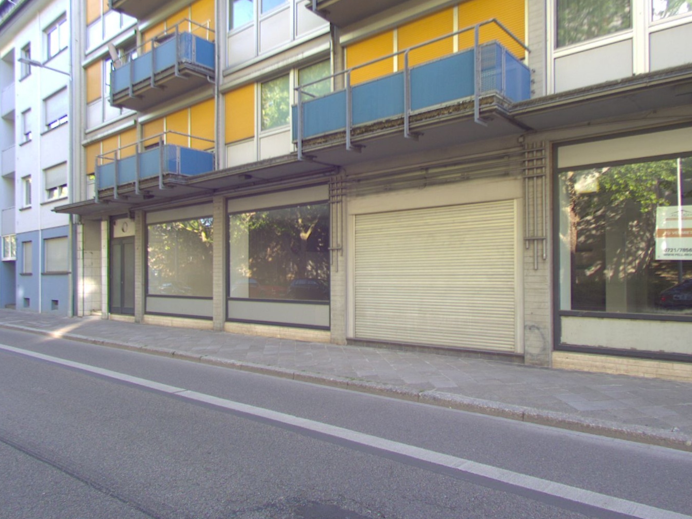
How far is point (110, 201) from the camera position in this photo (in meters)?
14.6

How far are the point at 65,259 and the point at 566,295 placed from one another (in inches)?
705

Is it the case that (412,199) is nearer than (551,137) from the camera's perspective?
No

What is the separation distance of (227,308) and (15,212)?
50.7ft

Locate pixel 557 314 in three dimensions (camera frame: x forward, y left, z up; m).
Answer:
(8.02, -3.21, -0.82)

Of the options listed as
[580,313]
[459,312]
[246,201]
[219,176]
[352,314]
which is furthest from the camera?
[246,201]

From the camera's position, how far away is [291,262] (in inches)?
809

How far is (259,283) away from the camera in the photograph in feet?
62.8

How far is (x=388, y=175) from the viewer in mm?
9975

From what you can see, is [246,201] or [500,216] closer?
[500,216]

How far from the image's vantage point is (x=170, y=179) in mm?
12098

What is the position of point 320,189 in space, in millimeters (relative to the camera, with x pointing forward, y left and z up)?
(11069, 562, 1462)

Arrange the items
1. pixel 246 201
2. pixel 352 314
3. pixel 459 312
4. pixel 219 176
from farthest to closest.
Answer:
pixel 246 201 → pixel 219 176 → pixel 352 314 → pixel 459 312

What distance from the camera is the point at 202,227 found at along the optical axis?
16038mm

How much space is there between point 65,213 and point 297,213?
9530mm

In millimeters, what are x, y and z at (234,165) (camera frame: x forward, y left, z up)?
(12873, 2793, 2296)

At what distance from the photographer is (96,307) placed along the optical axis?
18336mm

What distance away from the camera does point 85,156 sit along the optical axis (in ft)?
59.6

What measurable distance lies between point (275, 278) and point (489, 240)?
12.3m

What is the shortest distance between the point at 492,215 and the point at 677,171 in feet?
9.03

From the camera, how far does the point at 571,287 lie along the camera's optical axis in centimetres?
842

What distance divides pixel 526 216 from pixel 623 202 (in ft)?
17.3

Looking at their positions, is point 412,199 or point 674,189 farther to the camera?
point 674,189
